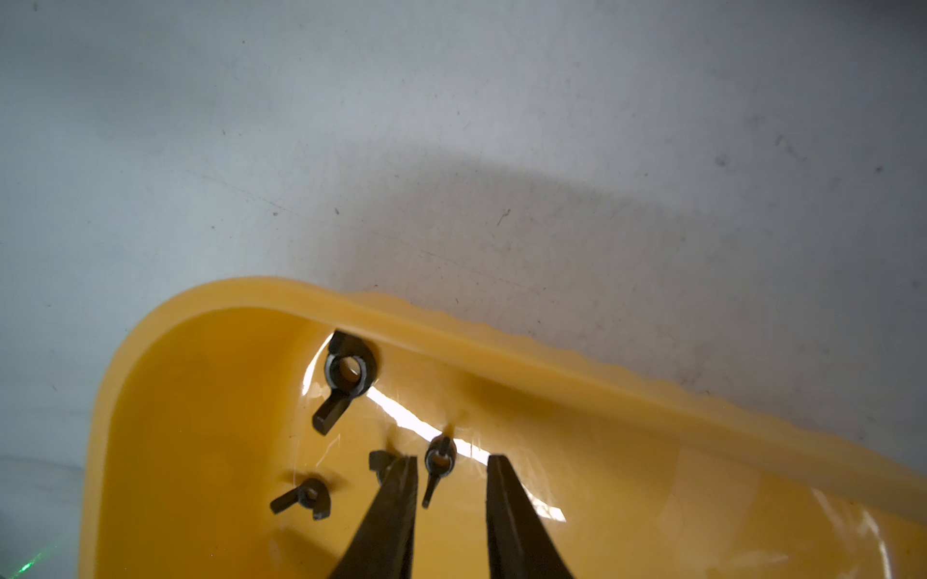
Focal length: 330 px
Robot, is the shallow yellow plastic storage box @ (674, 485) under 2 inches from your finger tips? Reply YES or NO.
NO

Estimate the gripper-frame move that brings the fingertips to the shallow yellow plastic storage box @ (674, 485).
right 3.0 inches, then down 0.9 inches, then forward 0.5 inches

